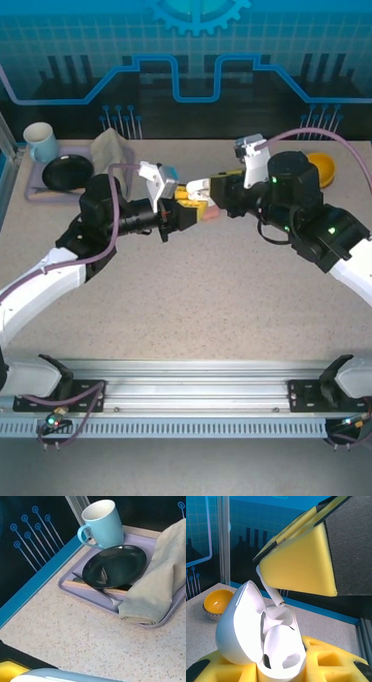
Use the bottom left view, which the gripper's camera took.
To fit around the pale blue mug at x=102, y=523, the fingers should spread 105 millimeters.
The pale blue mug at x=102, y=523 and the black plate at x=114, y=566 sit about 99 millimeters from each other.
